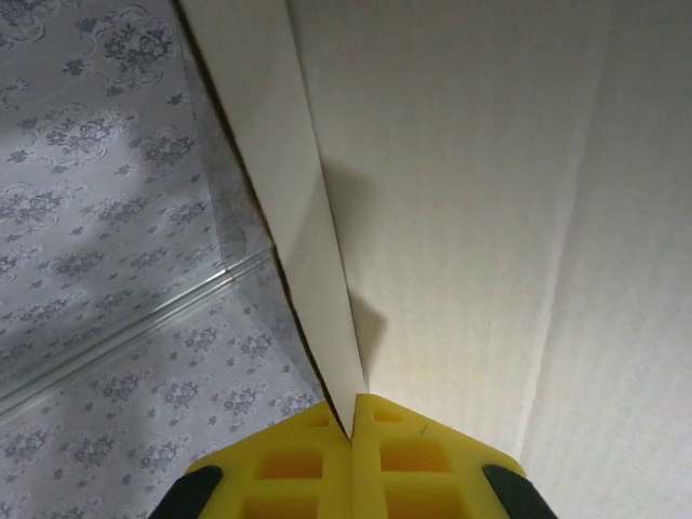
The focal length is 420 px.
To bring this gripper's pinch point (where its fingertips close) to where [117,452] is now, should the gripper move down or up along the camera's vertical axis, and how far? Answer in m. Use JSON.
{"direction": "down", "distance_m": 0.232}

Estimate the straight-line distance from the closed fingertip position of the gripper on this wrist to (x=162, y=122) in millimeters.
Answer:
376

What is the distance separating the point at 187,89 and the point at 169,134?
5.2 cm

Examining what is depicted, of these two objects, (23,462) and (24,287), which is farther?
(23,462)

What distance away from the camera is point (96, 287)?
525 mm

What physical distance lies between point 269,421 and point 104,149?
442 millimetres

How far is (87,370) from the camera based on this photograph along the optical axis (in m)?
0.61

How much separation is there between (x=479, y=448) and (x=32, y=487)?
2.290ft

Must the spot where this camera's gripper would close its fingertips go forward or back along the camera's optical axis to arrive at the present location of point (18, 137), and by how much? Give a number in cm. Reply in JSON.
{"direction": "forward", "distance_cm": 22.0}

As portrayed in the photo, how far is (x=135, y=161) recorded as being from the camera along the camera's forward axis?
0.40 metres

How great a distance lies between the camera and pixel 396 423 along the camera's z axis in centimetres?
7.8

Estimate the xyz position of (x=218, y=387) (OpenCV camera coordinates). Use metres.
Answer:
(-0.196, 0.195, 0.642)

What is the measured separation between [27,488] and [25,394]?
0.12 m

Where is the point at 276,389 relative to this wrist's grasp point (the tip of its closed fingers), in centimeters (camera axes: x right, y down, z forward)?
(-11.2, 16.7, 56.3)

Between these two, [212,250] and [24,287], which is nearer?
[24,287]

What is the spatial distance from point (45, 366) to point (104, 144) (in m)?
0.39

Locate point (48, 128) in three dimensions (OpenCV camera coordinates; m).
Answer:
(-0.230, -0.101, 0.321)

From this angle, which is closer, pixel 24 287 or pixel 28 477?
pixel 24 287

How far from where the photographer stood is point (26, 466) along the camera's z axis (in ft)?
1.82

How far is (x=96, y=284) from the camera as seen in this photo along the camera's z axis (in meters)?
0.52

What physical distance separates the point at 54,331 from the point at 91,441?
0.17m

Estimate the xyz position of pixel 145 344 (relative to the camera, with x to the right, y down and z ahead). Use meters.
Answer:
(-0.313, 0.131, 0.650)

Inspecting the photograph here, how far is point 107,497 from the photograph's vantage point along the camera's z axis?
1.823 ft

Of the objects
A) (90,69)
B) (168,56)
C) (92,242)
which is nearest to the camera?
(90,69)

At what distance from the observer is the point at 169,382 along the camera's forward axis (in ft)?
2.07

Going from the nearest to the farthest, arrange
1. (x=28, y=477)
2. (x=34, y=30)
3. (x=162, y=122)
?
(x=34, y=30)
(x=162, y=122)
(x=28, y=477)

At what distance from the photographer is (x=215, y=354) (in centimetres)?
66.3
